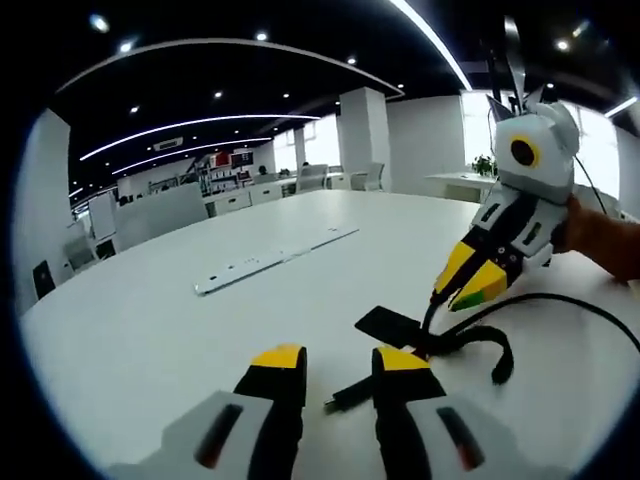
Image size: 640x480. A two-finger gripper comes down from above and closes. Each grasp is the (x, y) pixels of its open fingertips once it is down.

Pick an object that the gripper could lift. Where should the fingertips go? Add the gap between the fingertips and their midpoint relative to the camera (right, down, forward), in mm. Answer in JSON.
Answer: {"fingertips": [[338, 379], [364, 409]], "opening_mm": 28, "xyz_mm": [10, 90, 104]}

